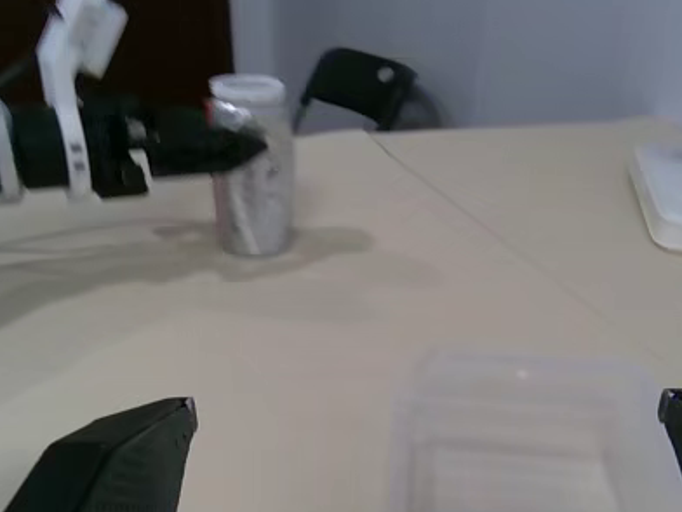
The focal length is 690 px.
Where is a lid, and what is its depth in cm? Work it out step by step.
Pixel: (228, 87)
Endpoints: (211, 90), (286, 90)
Apparent span = 286 − 211 = 75 px
True span ≈ 4.6 cm
Depth = focal length × true span / apparent span = 690 × 4.6 / 75 = 42.3 cm
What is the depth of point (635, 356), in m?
0.377
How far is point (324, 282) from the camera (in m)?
0.436
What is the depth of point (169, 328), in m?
0.380
